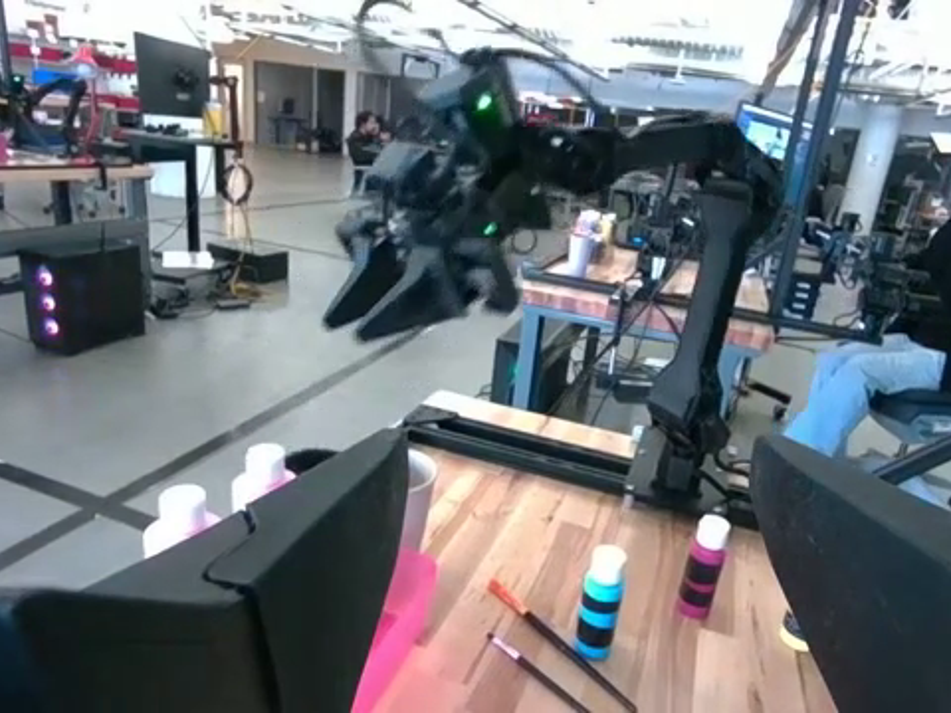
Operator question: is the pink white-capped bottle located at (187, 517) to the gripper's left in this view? Yes
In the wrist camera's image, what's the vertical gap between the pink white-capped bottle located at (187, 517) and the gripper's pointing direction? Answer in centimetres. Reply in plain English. Offset is 18.7 centimetres down.
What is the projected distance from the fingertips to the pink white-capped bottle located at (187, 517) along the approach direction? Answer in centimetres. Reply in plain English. Approximately 26.6 centimetres.
